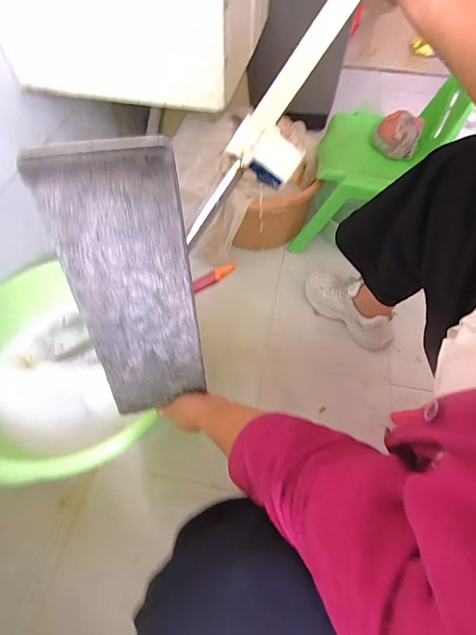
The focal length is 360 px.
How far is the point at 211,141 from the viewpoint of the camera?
0.931m

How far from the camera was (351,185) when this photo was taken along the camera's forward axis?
85.1cm

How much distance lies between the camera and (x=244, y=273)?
3.352ft

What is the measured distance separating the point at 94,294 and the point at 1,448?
339 millimetres

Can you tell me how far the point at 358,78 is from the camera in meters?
1.588

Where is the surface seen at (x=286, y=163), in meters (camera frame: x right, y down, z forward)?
(0.051, -0.159, 0.370)

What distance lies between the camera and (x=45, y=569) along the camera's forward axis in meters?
0.656

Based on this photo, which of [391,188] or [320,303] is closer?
[391,188]

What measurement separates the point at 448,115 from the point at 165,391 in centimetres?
90.7

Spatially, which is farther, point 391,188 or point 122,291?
point 391,188

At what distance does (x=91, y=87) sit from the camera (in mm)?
730

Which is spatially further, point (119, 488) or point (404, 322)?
point (404, 322)

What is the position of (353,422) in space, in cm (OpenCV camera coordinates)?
(25.7, 23.3, 79.5)

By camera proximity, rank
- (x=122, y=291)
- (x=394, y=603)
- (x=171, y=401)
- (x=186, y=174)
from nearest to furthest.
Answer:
(x=394, y=603) < (x=122, y=291) < (x=171, y=401) < (x=186, y=174)

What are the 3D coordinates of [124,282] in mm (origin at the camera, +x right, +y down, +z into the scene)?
(-139, -43, 438)

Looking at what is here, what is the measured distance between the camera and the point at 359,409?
813mm

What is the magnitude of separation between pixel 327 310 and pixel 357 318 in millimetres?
93

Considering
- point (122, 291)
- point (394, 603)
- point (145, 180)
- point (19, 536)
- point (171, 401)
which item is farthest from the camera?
point (19, 536)

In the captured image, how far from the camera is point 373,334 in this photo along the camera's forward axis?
33.33 inches

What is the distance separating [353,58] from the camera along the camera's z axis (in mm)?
1891

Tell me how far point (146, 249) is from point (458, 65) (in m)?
0.388

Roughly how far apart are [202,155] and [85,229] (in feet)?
1.985

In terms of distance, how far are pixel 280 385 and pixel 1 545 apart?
62.7cm
